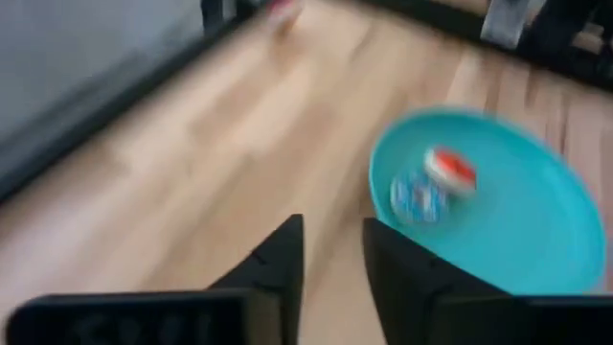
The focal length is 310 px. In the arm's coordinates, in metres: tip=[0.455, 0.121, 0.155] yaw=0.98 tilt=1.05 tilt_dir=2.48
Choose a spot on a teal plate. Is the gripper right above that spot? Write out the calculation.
Teal plate: at (520, 234)
Where the gripper would land: (298, 335)
Error right in the image: about 0.205 m
Error up in the image: about 0.086 m
Image right, in the arm's axes = (cos(yaw), sin(yaw)) = (cos(0.98), sin(0.98)) = (0.557, 0.830)
Image up, in the arm's axes = (-sin(yaw), cos(yaw)) = (-0.830, 0.557)
Move = error right * image right + error up * image up = 0.205 * (0.557, 0.830) + 0.086 * (-0.830, 0.557) = (0.043, 0.218) m
Target = tip + move = (0.455, 0.121) + (0.043, 0.218) = (0.498, 0.339) m
Distance to move = sqrt(0.043^2 + 0.218^2) = 0.222 m
Lined up (within 0.02 m)? 0.222 >= 0.02, so no
